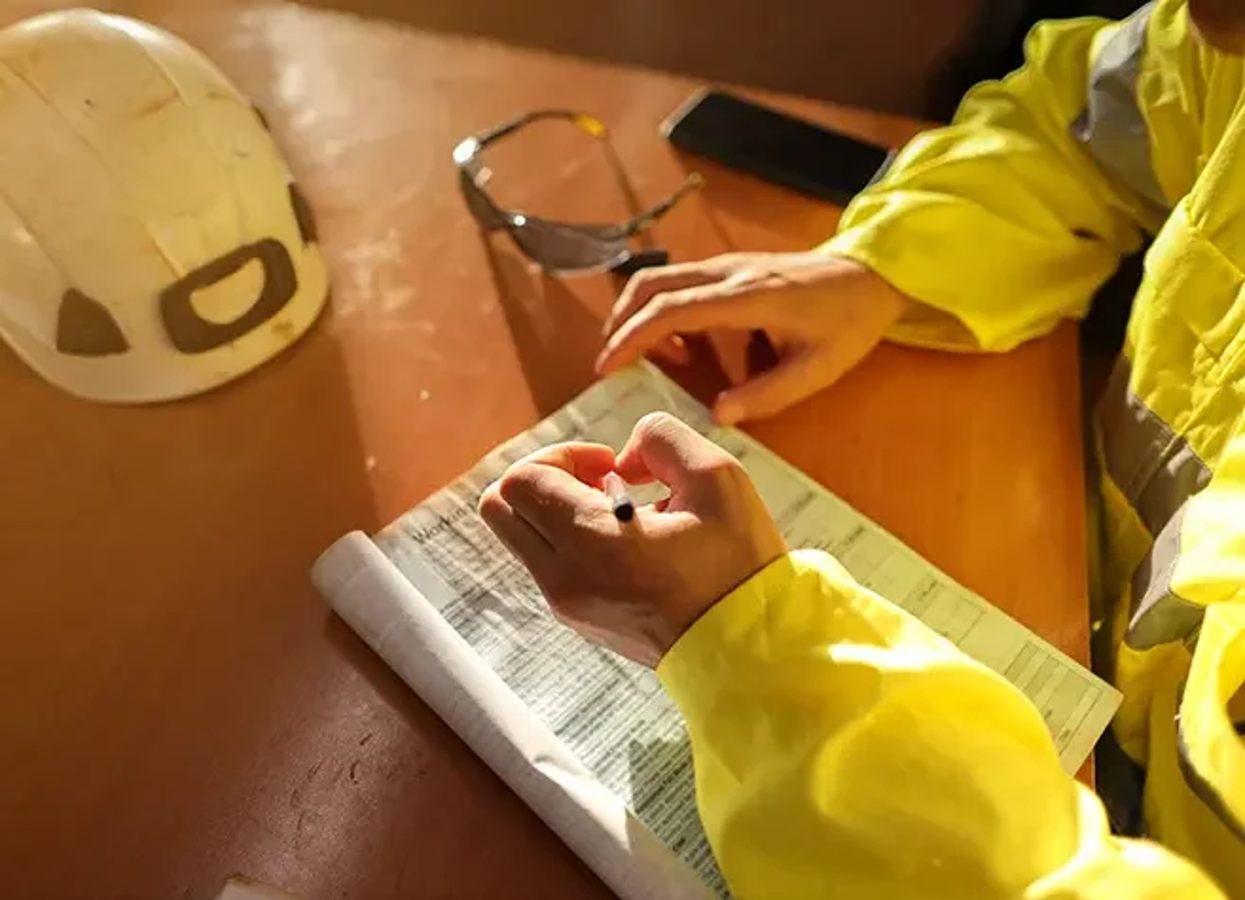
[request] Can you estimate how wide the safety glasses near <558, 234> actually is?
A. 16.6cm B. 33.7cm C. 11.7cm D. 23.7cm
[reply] C
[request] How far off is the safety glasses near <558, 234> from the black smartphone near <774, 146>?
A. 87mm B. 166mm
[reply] B
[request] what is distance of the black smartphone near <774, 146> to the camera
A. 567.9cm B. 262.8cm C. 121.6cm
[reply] C
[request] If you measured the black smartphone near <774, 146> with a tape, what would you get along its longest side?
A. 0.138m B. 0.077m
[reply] A
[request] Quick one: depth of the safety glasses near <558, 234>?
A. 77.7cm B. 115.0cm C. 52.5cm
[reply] B
